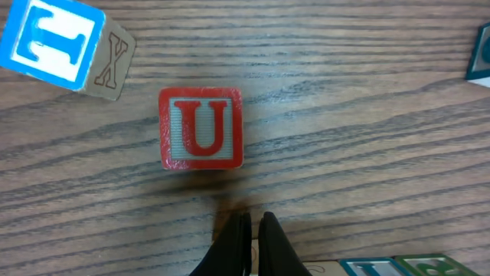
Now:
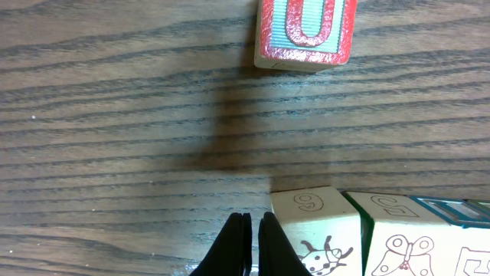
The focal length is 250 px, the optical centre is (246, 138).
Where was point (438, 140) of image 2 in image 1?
[357, 205]
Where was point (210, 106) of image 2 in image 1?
[140, 197]
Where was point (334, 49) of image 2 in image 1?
[229, 156]
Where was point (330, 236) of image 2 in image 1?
out of view
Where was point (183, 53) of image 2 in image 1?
[110, 152]
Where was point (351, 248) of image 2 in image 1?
out of view
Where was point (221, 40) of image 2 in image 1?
[144, 137]
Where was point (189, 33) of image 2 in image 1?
[114, 134]
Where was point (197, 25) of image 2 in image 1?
[121, 127]
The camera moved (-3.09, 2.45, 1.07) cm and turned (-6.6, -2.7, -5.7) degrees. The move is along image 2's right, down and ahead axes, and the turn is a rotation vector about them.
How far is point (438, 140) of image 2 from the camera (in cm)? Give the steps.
Match in image 1: (357, 205)
Lens distortion: small
Without the rotation = (357, 205) rotated by (6.6, 2.7, 5.7) degrees = (362, 187)
Shift in x = 362 - 438 = -76 px
Pixels from centre = 362 - 246 = 116 px
Depth = (focal length * move right - pixels from centre * move ahead) / shift = (250 * (-3.09) - 116 * 1.07) / (-76) = (-772.5 - 124.12) / (-76) = -896.62 / (-76) = 11.8 cm
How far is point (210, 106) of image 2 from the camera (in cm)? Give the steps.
Match in image 1: (140, 197)
Lens distortion: small
Without the rotation = (140, 197) rotated by (6.6, 2.7, 5.7) degrees = (152, 157)
Shift in x = 152 - 210 = -58 px
Pixels from centre = 152 - 246 = -94 px
Depth = (focal length * move right - pixels from centre * move ahead) / shift = (250 * (-3.09) - (-94) * 1.07) / (-58) = (-772.5 - (-100.58)) / (-58) = -671.92 / (-58) = 11.6 cm
